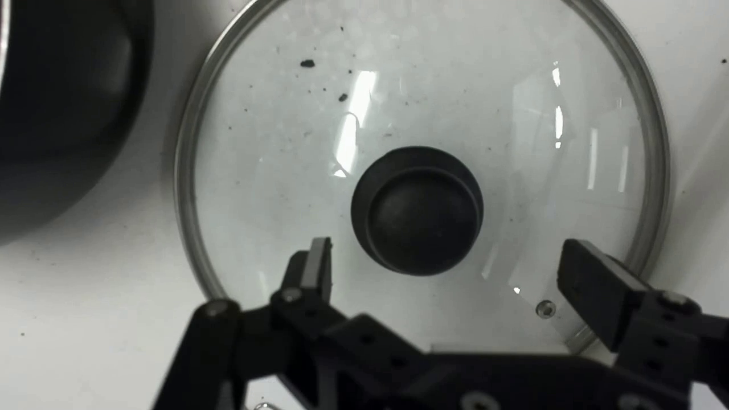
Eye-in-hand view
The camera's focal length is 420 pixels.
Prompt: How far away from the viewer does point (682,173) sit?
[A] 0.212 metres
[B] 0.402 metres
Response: A

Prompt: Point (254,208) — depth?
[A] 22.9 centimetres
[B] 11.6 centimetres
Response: A

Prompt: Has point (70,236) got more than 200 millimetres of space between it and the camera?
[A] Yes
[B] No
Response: A

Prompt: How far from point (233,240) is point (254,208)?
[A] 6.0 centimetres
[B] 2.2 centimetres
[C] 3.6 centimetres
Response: B

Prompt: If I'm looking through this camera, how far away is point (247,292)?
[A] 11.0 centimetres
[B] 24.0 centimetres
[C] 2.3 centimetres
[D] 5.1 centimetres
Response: B

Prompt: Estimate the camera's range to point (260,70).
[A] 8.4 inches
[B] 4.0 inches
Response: A

